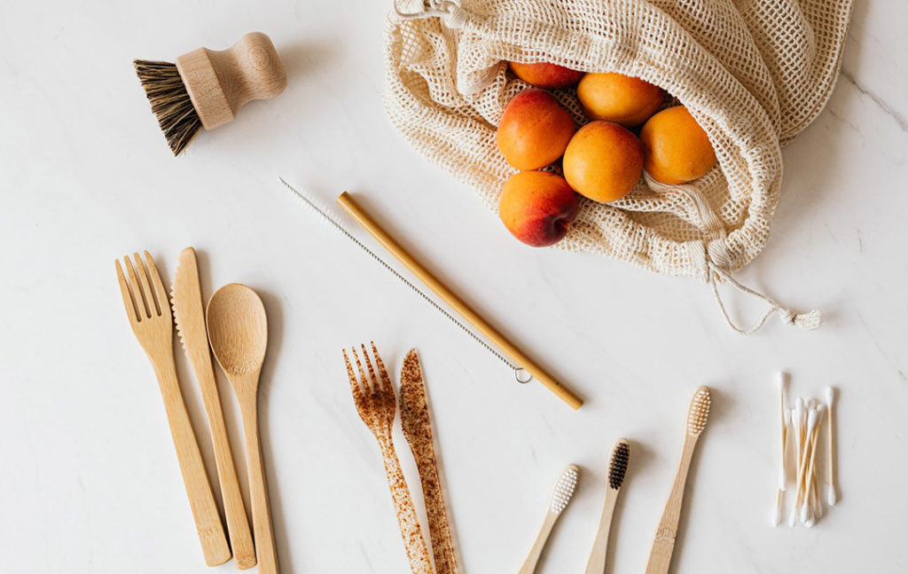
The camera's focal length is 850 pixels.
Measured across, the cotton swab @ (x=810, y=469) comes to 0.005m.
The maximum extent of the bamboo fork @ (x=162, y=360) is roughly 0.201m.
Tip to tip, the cotton swab @ (x=810, y=469) measures about 0.076m.
In the real world, the longest dimension of the wooden scrub brush @ (x=211, y=86) is about 0.081m.
The 3D distance between the bamboo fork @ (x=162, y=360) and the wooden scrub brush @ (x=211, y=86) comes to 0.173m.
